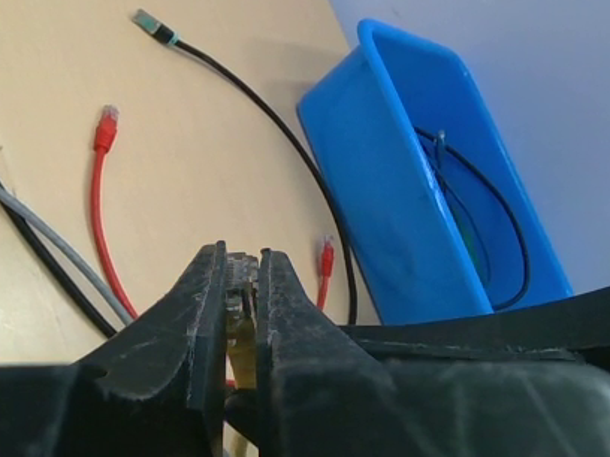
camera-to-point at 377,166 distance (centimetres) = 59.8
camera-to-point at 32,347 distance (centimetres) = 33.1
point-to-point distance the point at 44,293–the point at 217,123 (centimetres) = 25.2
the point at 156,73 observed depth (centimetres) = 50.1
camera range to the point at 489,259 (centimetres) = 80.8
